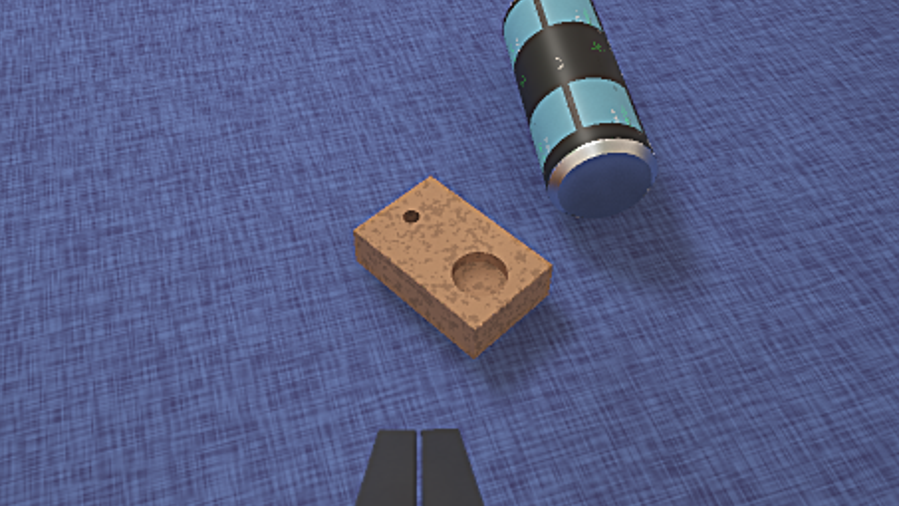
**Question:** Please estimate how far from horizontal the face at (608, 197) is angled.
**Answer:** About 90 degrees.

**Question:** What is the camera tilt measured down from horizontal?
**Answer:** About 51 degrees.

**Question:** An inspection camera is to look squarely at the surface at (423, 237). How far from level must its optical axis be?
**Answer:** About 90 degrees.

